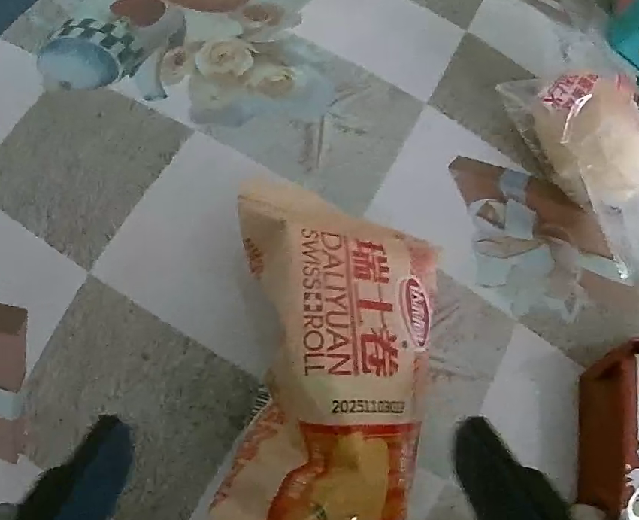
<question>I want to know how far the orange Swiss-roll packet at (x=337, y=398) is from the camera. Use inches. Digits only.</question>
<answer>4.0</answer>
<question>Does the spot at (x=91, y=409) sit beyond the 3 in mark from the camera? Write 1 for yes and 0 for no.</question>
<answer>1</answer>
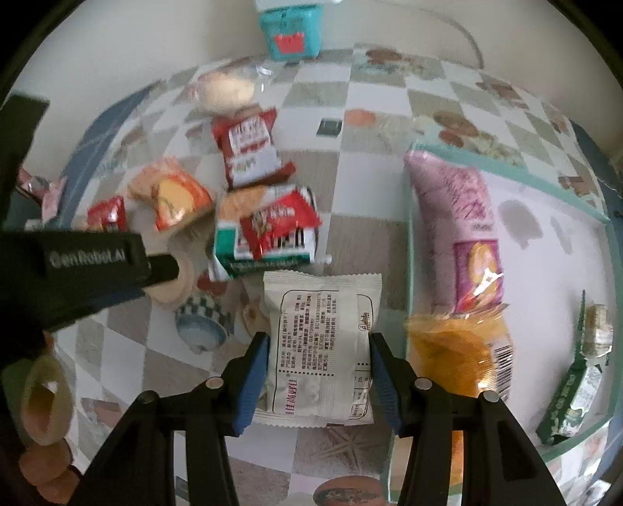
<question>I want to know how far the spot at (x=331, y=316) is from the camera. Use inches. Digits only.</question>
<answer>4.7</answer>
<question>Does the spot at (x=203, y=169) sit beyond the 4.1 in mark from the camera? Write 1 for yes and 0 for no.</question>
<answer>1</answer>
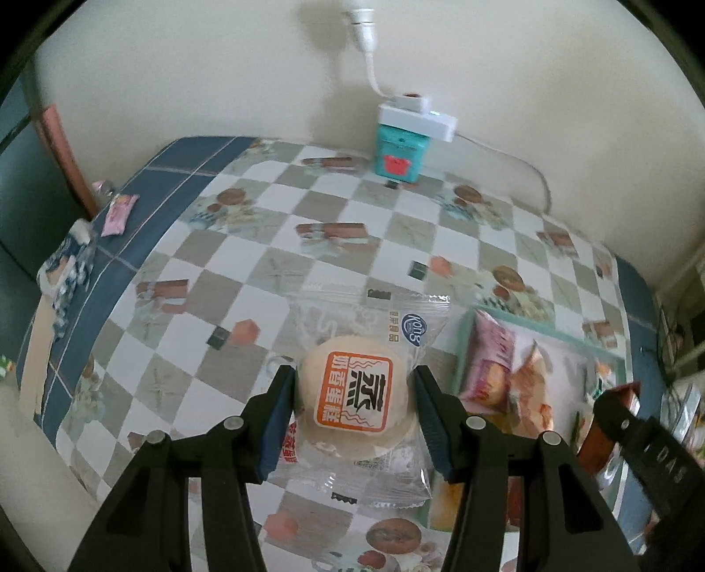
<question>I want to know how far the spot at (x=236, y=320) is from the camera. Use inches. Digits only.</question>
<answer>11.0</answer>
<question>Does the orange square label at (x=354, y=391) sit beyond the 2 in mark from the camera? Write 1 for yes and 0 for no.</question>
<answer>1</answer>
